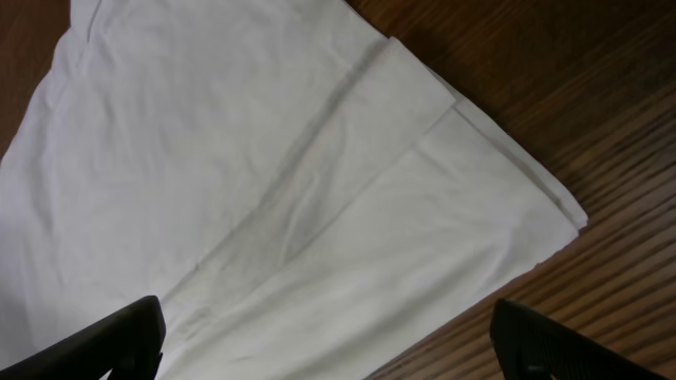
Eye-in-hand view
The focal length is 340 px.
- The white cloth at column 255, row 174 within 2.4 inches of the fingers' ends?
- No
